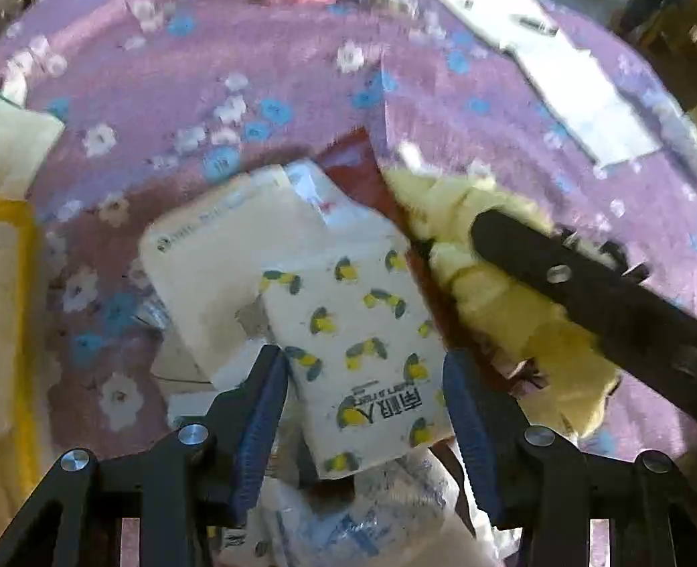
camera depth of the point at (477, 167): 272 mm
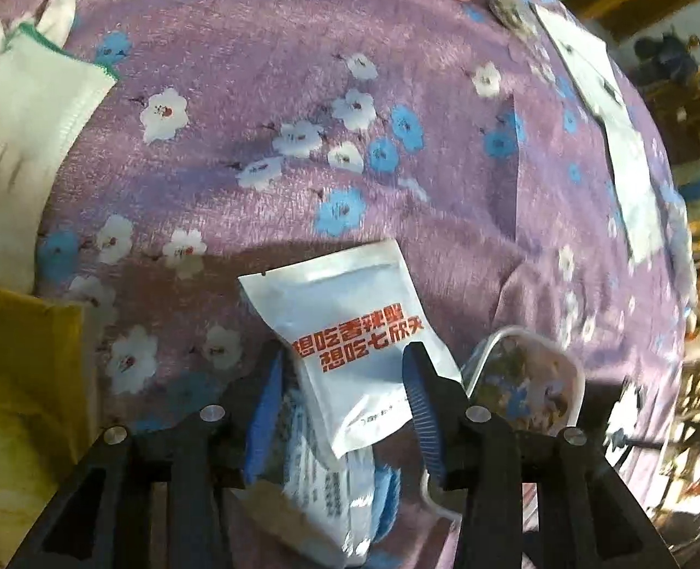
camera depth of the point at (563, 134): 216 mm
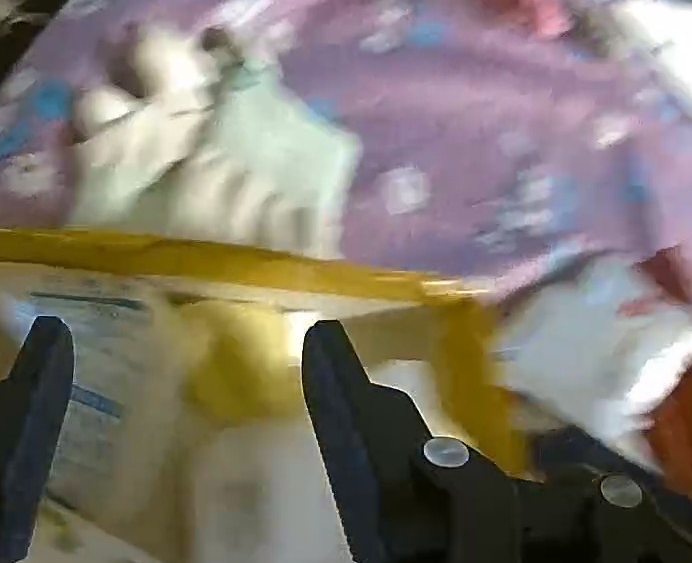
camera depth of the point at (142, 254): 175 mm
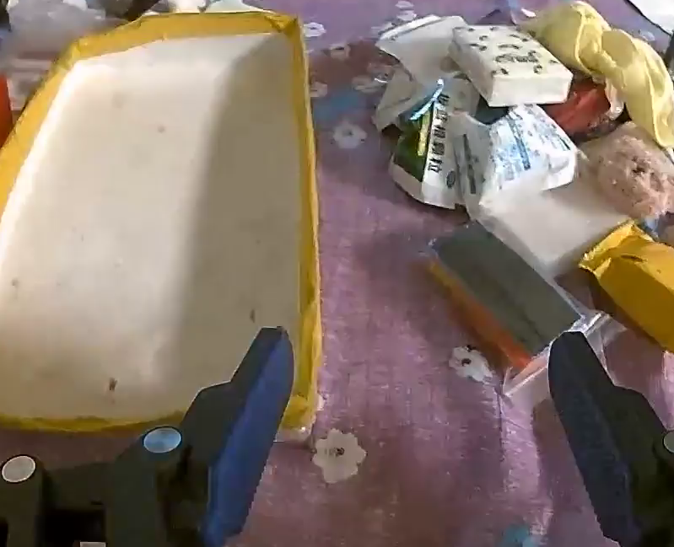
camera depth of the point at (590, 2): 473 mm
